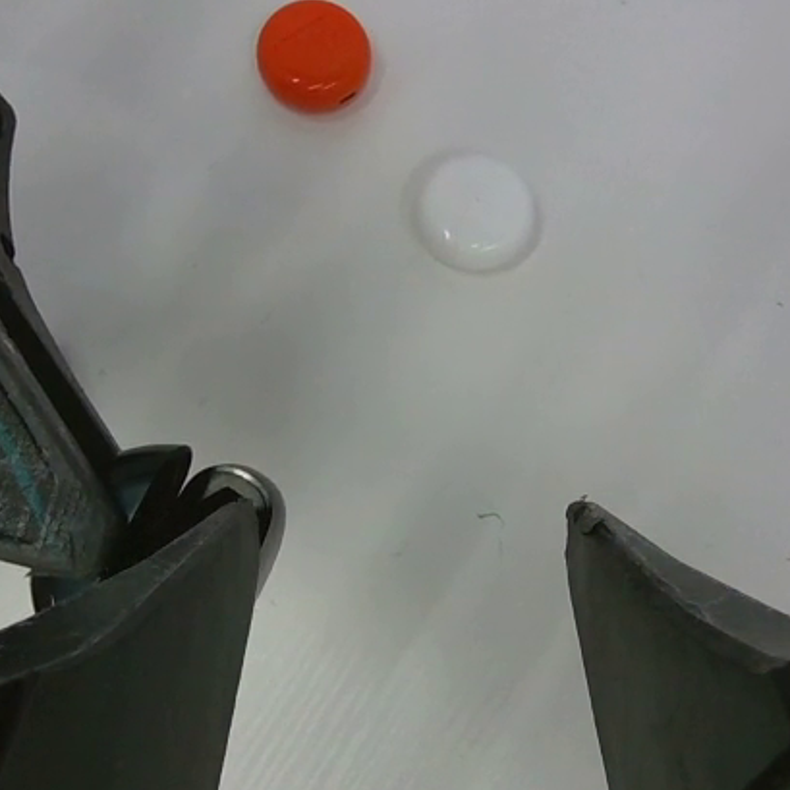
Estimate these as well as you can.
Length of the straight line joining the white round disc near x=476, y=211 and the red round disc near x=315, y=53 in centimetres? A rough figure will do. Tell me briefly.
I'd say 10 centimetres.
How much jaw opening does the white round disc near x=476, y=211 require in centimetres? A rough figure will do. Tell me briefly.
5 centimetres
